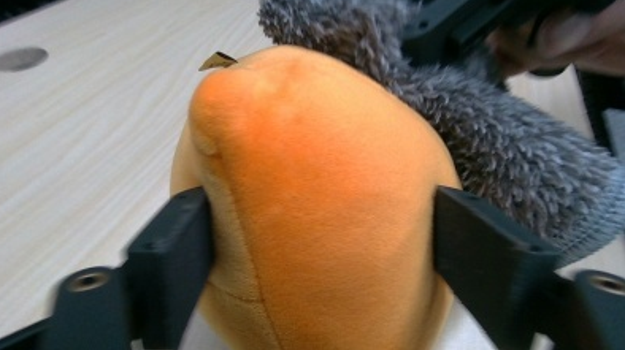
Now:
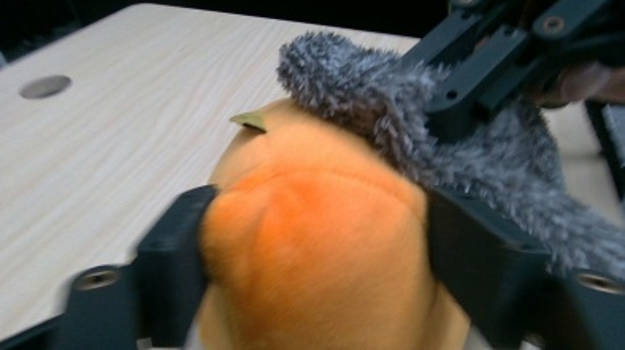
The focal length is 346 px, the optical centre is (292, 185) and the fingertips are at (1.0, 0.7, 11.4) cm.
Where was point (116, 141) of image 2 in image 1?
[93, 120]
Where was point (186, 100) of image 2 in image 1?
[171, 80]
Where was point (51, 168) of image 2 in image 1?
[21, 146]
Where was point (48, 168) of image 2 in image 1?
[17, 146]
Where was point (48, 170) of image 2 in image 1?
[17, 147]
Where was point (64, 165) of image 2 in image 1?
[35, 143]
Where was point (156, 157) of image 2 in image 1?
[135, 138]
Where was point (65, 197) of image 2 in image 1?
[35, 177]
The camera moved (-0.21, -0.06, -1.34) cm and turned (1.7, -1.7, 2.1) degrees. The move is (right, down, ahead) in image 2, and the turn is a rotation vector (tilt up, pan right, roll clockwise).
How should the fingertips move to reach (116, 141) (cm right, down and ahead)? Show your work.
Same point in image 1: (93, 120)
Lens distortion: small
Without the rotation = (93, 120) rotated by (-1.7, 1.7, -2.1) degrees = (105, 139)
Disparity in x = 105 - 116 = -11 px
Pixels from centre = 105 - 292 = -187 px
Depth = (focal length * move right - pixels from centre * move ahead) / disparity = (346 * (-0.21) - (-187) * (-1.34)) / (-11) = (-72.66 - 250.58) / (-11) = -323.24 / (-11) = 29.4 cm
Right of the camera = (x - centre x) * depth / focal length = (116 - 292) * 29.4 / 346 = -15.0 cm
Down from the camera = (y - centre y) * depth / focal length = (141 - 185) * 29.4 / 346 = -3.7 cm
Offset = (right, down, depth) - fingertips = (-15.0, -3.7, 29.4) - (1.0, 0.7, 11.4) = (-16.0, -4.4, 18.0) cm
Between the fingers? no
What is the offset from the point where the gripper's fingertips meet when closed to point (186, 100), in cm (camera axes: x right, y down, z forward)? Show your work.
Same point in image 1: (171, 80)
Lens distortion: small
Without the rotation = (171, 80) rotated by (-1.7, 1.7, -2.1) degrees = (180, 96)
Disparity in x = 180 - 186 = -6 px, too small to triangulate
Estimated depth: about 33.6 cm
Right of the camera = (x - centre x) * depth / focal length = (186 - 292) * 33.6 / 346 = -10.3 cm
Down from the camera = (y - centre y) * depth / focal length = (100 - 185) * 33.6 / 346 = -8.3 cm
Offset = (right, down, depth) - fingertips = (-10.3, -8.3, 33.6) - (1.0, 0.7, 11.4) = (-11.3, -9.0, 22.2) cm
Between the fingers? no
